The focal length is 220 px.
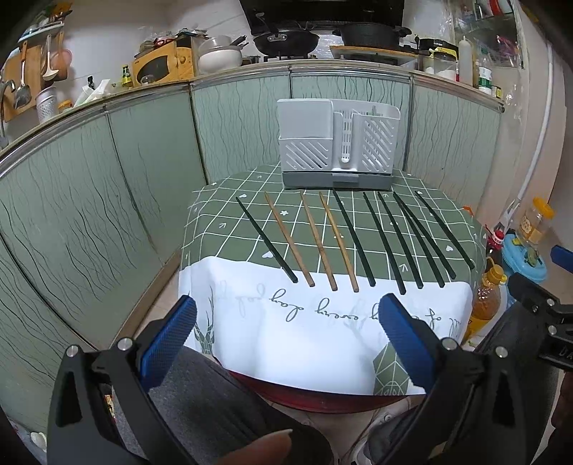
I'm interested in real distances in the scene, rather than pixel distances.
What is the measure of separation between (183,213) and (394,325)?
986 millimetres

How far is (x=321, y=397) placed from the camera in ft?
0.89

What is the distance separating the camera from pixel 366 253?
0.989 feet

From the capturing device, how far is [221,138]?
881mm

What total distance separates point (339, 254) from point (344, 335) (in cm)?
12.6

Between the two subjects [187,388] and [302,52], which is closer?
[187,388]

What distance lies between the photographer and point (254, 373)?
7.20 inches

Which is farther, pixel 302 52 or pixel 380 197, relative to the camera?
pixel 302 52

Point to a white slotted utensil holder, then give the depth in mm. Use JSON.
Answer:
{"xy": [338, 141], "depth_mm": 395}

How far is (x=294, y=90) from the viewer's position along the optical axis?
2.273 ft

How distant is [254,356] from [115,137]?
2.370 feet

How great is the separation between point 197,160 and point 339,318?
982mm

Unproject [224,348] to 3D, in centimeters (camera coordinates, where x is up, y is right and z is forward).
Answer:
(-12.8, -7.1, 22.3)

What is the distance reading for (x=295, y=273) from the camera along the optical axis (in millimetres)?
282

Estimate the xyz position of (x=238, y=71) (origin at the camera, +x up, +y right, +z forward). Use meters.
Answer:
(0.656, -0.189, 0.672)

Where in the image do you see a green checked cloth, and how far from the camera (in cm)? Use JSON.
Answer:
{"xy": [229, 229], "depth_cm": 36.1}

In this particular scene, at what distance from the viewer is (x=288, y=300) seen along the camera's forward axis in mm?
242

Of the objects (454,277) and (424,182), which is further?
(424,182)

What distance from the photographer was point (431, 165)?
0.71 m
